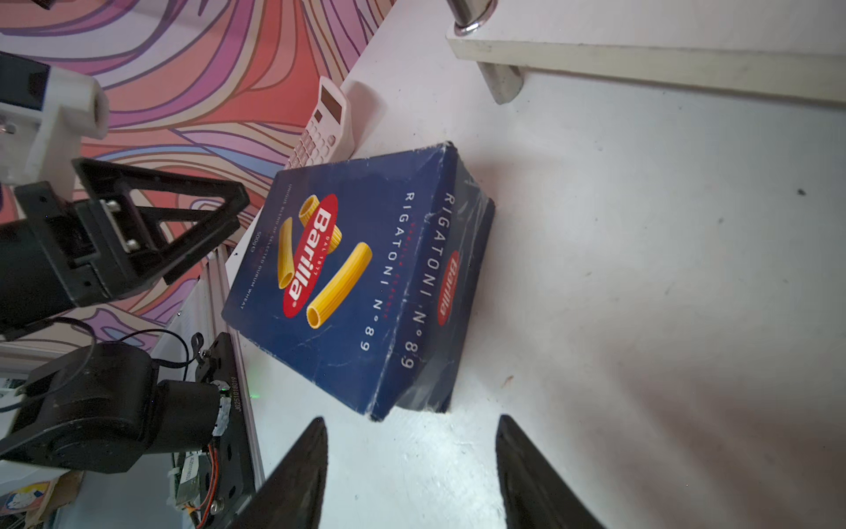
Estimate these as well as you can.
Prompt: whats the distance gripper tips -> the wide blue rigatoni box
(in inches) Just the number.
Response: 3.7

